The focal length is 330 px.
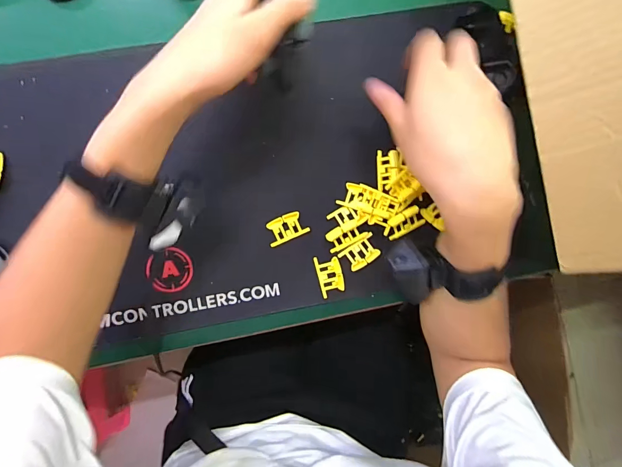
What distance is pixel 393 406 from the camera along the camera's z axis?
0.524 m

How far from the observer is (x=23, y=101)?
1.110 ft

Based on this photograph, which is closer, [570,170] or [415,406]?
[570,170]

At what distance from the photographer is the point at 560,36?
0.242 metres

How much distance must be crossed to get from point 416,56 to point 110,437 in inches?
50.80

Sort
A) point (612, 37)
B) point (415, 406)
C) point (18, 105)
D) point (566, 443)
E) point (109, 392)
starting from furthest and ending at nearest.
1. point (109, 392)
2. point (566, 443)
3. point (415, 406)
4. point (18, 105)
5. point (612, 37)

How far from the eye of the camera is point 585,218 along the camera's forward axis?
0.820ft

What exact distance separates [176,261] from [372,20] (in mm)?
327

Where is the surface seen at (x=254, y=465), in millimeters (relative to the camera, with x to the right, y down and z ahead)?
(-64, 259, 372)

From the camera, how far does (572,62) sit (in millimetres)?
241

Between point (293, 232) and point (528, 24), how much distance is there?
0.264 meters

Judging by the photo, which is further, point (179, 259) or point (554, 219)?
point (179, 259)

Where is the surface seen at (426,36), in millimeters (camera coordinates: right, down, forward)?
(95, -162, 273)

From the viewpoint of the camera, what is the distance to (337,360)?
22.33 inches

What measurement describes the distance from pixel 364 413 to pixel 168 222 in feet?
1.450

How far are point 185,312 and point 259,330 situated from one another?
8.7 centimetres

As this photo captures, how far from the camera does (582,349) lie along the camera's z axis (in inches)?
45.96

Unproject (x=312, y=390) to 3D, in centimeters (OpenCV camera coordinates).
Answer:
(0.3, 26.4, 56.0)

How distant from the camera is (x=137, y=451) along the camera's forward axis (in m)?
1.057

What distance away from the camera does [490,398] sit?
1.002ft

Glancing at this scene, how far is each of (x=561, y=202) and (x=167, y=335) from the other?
38.7 cm

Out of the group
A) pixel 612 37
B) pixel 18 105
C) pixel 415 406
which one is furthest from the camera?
pixel 415 406

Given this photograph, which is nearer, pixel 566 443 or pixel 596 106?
pixel 596 106
